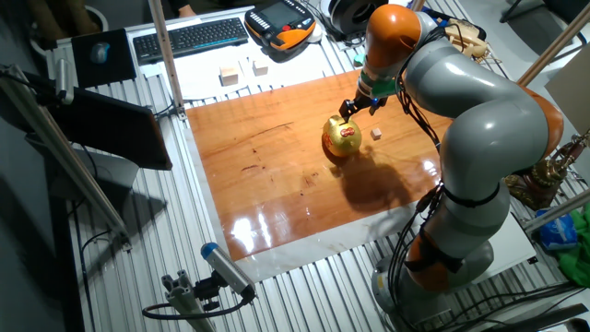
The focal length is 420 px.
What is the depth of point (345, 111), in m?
1.25
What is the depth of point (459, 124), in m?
0.73
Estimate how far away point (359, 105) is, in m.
1.25
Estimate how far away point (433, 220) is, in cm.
92.5
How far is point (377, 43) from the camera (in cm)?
98.8
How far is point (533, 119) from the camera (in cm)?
70.1
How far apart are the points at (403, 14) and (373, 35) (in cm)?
7.9
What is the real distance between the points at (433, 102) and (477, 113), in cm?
13.2
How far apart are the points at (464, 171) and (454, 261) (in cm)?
27.0
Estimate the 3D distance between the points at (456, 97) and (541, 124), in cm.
16.6
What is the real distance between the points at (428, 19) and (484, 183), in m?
0.46
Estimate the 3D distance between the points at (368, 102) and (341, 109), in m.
0.10
